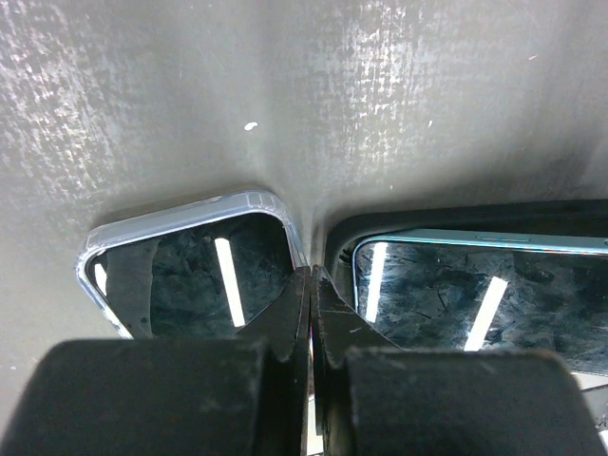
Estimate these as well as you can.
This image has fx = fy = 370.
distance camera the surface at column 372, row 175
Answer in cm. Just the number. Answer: 14.0
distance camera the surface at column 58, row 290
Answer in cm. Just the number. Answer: 14.1
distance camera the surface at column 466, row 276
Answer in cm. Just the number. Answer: 14.8
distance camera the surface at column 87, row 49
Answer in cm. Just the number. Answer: 9.6
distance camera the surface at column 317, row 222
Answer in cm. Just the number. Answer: 14.8
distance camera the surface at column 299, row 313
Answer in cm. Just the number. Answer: 9.6
